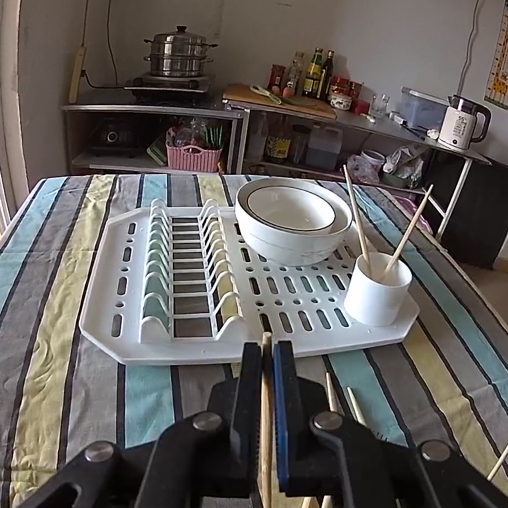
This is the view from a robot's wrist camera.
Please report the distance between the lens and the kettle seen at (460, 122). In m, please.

about 1.220 m

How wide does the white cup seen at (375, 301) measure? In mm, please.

about 65 mm

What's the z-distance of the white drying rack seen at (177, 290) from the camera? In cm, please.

about 39.7 cm

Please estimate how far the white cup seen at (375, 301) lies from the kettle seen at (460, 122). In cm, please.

about 127.6 cm

